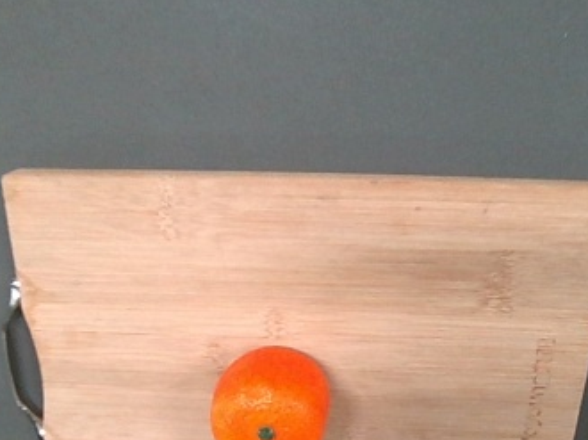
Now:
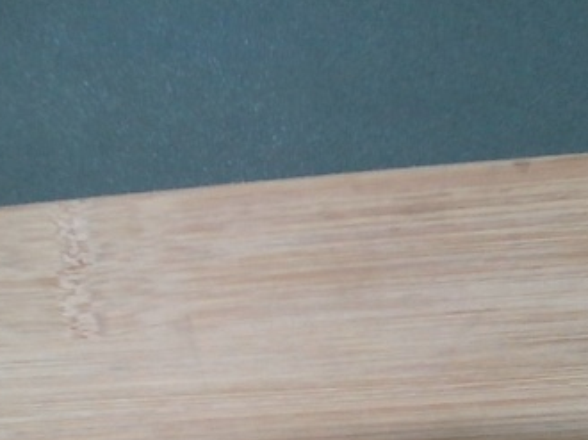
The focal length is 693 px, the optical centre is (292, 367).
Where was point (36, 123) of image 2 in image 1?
[146, 128]
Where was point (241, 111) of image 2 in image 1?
[248, 134]
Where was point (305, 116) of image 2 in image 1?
[279, 140]
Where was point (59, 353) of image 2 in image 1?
[157, 245]
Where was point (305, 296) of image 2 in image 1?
[272, 231]
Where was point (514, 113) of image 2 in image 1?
[377, 150]
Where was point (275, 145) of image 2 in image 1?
[263, 153]
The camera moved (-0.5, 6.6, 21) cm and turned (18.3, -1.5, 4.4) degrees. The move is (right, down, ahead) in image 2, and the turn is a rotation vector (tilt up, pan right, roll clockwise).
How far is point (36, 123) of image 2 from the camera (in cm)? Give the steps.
Same point in image 1: (146, 128)
Lens distortion: small
Corrected for the turn = (146, 128) rotated by (-18.3, 1.5, -4.4) degrees = (163, 369)
Disparity in y = 369 - 123 = 246 px
Pixels from centre = 369 - 367 = 2 px
Depth = (focal length · move down - pixels from centre · move ahead) / disparity = (693 · 6.6 - 2 · 21) / 246 = (4573.8 - 42) / 246 = 4531.8 / 246 = 18.4 cm
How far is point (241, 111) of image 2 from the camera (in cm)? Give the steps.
Same point in image 1: (248, 134)
Lens distortion: small
Corrected for the turn = (248, 134) rotated by (-18.3, 1.5, -4.4) degrees = (260, 367)
Disparity in y = 367 - 111 = 256 px
Pixels from centre = 367 - 367 = 0 px
Depth = (focal length · move down - pixels from centre · move ahead) / disparity = (693 · 6.6 - 0 · 21) / 256 = (4573.8 - 0) / 256 = 4573.8 / 256 = 17.9 cm
